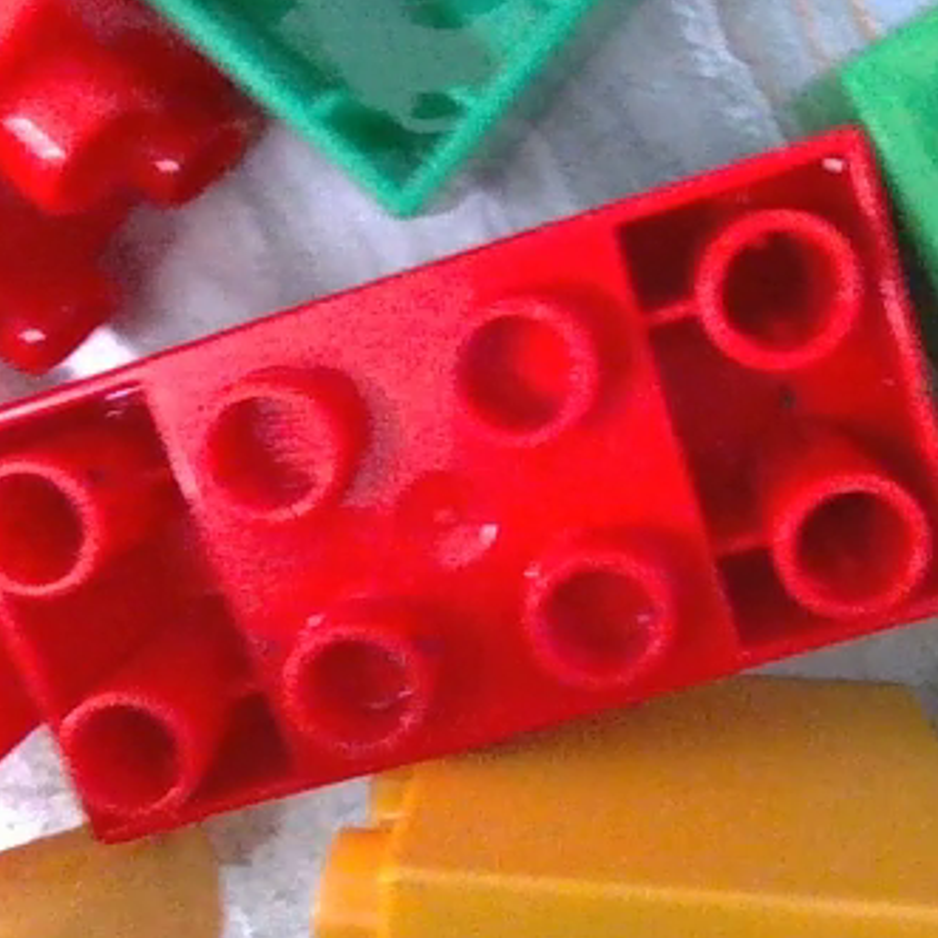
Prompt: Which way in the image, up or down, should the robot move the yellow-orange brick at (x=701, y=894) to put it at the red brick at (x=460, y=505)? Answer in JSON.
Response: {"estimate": "up"}

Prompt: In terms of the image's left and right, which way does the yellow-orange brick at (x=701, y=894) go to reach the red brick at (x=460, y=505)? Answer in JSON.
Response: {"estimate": "left"}

